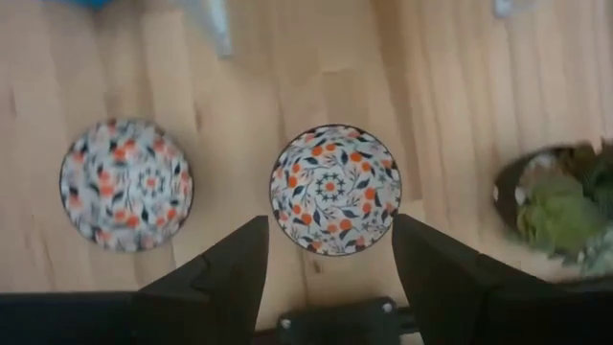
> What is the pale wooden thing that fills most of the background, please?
A wooden tabletop
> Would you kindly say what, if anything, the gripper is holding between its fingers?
It doesn't appear to be holding anything
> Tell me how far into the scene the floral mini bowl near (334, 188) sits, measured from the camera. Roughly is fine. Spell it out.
thirty-three centimetres
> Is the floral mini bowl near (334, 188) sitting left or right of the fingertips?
right
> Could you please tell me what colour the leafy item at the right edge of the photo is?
The leafy item is mostly green.
